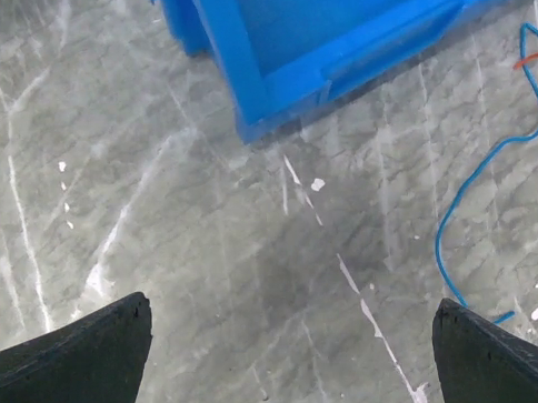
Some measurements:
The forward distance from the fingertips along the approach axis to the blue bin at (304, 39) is 6.5 in.
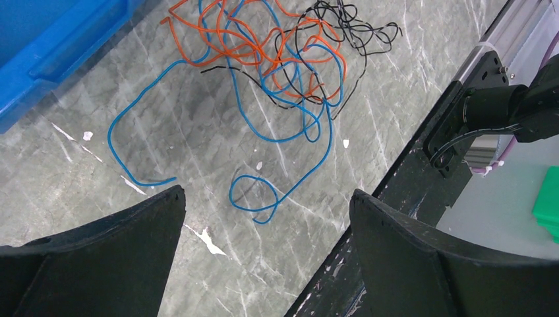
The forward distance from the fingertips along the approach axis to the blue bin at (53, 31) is 2.8 in.
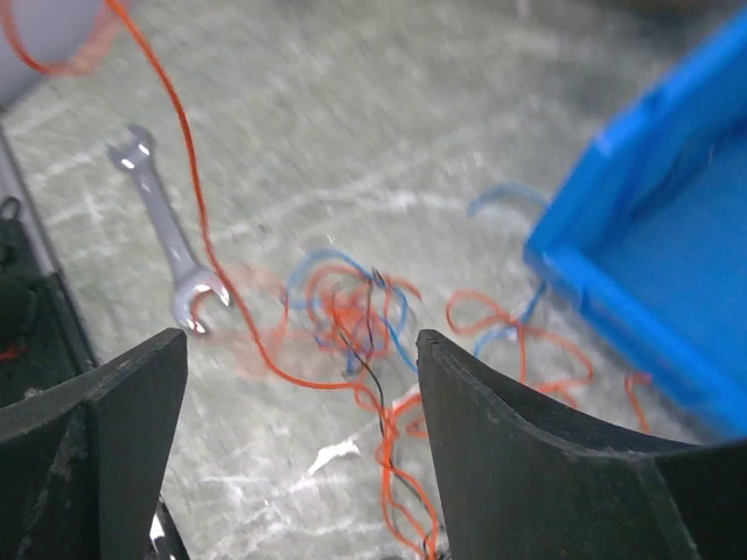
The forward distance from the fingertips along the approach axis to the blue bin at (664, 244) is 5.0 in.
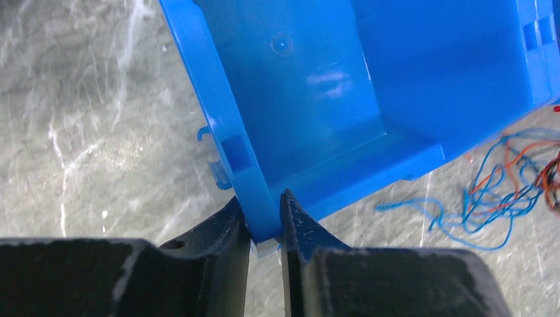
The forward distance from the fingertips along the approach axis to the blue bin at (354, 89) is 4.1 in.
